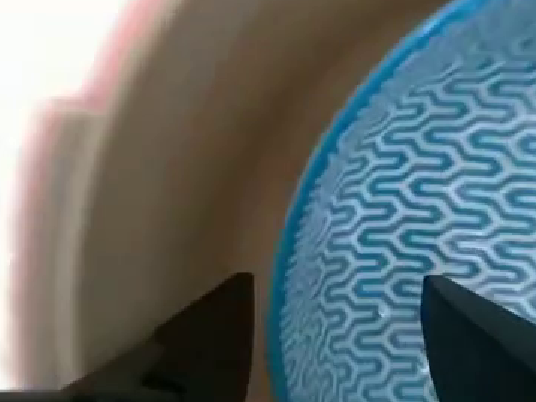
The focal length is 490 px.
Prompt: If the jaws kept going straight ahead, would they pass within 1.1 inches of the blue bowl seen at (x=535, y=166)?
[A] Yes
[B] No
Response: B

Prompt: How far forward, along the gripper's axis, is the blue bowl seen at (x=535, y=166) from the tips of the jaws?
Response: 1.4 centimeters

